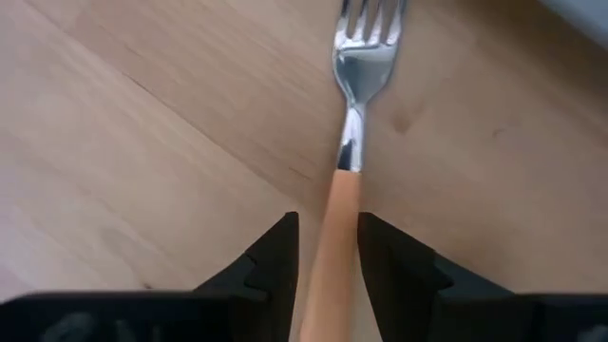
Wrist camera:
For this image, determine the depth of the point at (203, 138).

About 0.120 m from the camera.

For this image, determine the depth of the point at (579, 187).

About 0.116 m from the camera.

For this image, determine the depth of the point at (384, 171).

About 0.118 m from the camera.

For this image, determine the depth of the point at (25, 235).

About 0.125 m from the camera.

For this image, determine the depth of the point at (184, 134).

About 0.120 m from the camera.

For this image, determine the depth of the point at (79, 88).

About 0.121 m from the camera.

